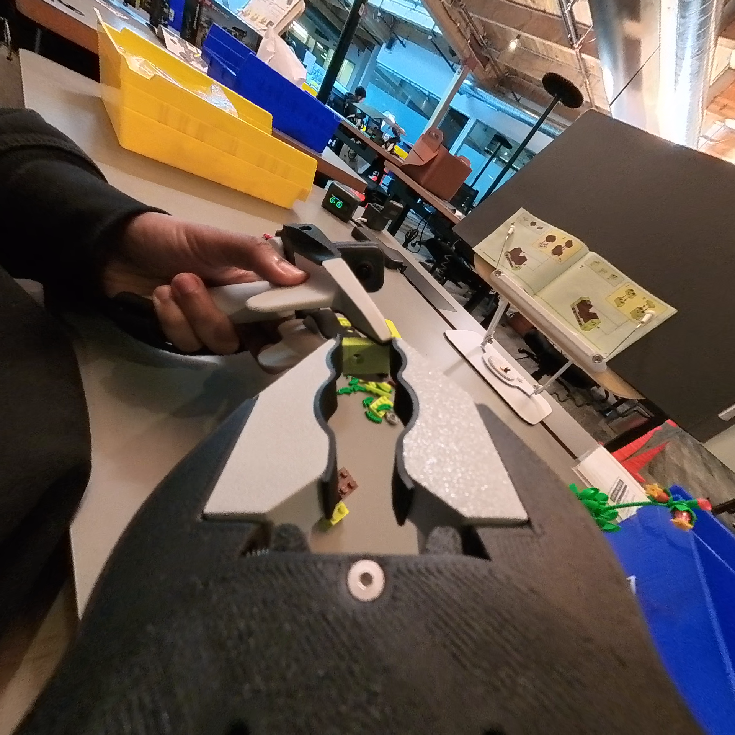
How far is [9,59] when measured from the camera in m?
0.493

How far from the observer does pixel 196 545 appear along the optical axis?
0.058 meters

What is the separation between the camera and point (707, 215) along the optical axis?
0.405 m

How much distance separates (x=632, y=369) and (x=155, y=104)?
0.703m

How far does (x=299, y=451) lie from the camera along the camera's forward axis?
0.077m

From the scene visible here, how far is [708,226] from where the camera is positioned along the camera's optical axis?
40.2cm

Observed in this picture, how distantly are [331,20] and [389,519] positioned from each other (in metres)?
7.347

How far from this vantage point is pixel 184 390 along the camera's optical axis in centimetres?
21.9

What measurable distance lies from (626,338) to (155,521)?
528mm

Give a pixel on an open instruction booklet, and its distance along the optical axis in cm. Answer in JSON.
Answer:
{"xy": [572, 290], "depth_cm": 45.2}

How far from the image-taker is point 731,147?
399.4cm

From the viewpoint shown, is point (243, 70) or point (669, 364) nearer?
point (669, 364)

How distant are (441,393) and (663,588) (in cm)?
28.8

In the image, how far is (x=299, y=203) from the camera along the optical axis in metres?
0.664

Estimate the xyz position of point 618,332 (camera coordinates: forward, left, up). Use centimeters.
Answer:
(41.9, -34.1, 4.8)

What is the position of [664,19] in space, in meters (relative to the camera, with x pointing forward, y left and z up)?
(2.693, -2.592, 3.037)

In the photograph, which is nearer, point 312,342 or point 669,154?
point 312,342

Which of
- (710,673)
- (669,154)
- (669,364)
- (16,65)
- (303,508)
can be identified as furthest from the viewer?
(16,65)
